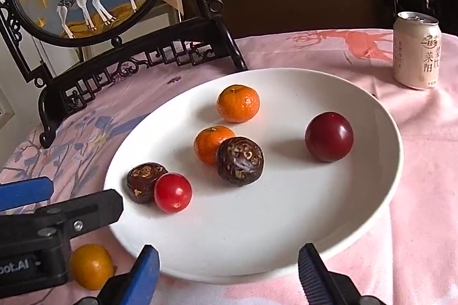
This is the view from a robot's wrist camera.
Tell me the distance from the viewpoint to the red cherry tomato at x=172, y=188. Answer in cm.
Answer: Around 20.8 centimeters.
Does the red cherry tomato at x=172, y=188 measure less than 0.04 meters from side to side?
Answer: Yes.
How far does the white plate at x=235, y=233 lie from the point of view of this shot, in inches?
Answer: Around 7.7 inches.
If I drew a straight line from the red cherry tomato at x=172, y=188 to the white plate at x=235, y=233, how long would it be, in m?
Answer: Around 0.058 meters.
